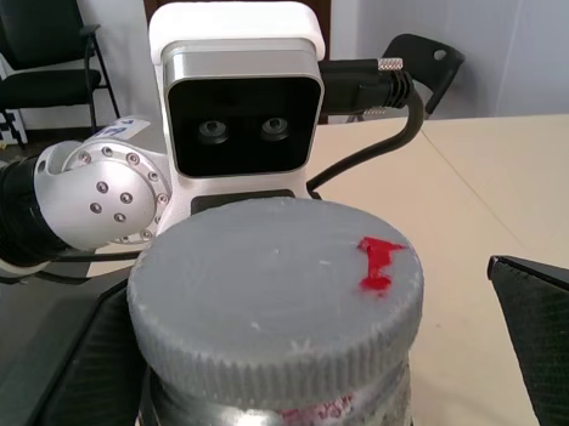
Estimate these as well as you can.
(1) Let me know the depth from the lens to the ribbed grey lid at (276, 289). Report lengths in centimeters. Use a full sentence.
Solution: Relative to the camera, the ribbed grey lid at (276, 289) sits at a depth of 7cm.
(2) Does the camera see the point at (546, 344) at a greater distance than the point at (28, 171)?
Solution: No
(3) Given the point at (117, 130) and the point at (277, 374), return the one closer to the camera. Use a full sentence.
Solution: Weighing the point at (117, 130) against the point at (277, 374) for camera distance, the nearer is the point at (277, 374).
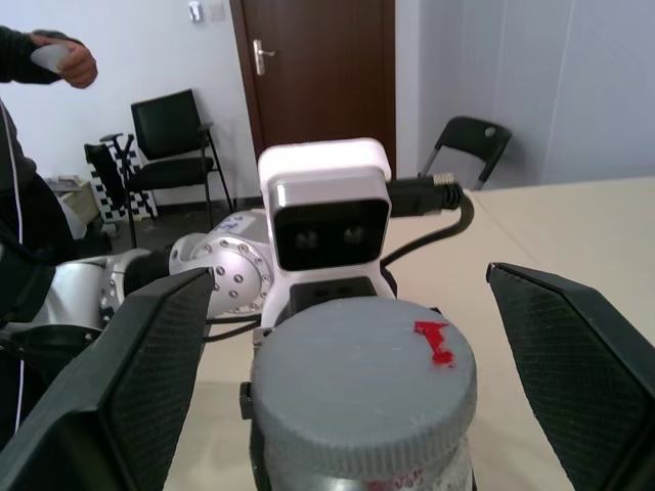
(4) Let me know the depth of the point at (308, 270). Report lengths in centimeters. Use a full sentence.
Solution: Relative to the camera, the point at (308, 270) sits at a depth of 16cm.
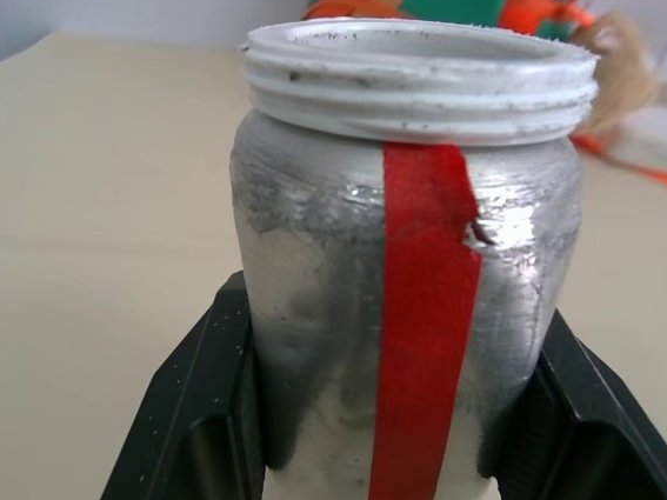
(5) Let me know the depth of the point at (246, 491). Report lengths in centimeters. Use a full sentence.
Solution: Relative to the camera, the point at (246, 491) sits at a depth of 6cm.
